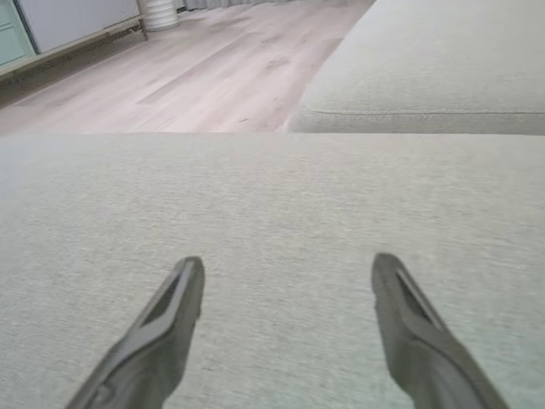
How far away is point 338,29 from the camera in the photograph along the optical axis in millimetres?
2433

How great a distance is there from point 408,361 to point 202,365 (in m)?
0.12

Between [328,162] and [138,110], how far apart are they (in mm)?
1555

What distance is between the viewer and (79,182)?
0.35 meters

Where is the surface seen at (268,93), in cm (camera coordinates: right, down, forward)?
(-1.4, -43.2, 167.4)

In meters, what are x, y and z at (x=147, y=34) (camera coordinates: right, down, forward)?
(-0.914, -1.244, 3.169)

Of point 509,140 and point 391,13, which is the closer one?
point 509,140

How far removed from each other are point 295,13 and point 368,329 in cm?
316.6

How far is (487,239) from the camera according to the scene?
0.21 metres

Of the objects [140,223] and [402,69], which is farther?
[402,69]

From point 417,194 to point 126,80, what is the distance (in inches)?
85.35

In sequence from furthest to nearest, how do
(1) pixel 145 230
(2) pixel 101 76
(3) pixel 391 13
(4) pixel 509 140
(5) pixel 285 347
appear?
1. (2) pixel 101 76
2. (3) pixel 391 13
3. (4) pixel 509 140
4. (1) pixel 145 230
5. (5) pixel 285 347

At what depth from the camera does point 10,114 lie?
6.339 feet

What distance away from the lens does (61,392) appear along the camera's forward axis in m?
0.17

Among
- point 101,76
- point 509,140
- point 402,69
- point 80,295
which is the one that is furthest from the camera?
point 101,76

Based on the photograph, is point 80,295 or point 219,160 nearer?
point 80,295

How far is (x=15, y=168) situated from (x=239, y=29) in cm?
266.9

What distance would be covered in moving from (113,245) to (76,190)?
0.340 feet

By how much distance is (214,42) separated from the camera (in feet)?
8.55

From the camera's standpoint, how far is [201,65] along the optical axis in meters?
2.15

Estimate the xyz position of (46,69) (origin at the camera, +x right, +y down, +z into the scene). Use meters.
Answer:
(-1.386, -0.822, 2.631)

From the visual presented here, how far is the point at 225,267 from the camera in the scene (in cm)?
22.3

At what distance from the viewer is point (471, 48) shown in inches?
22.16
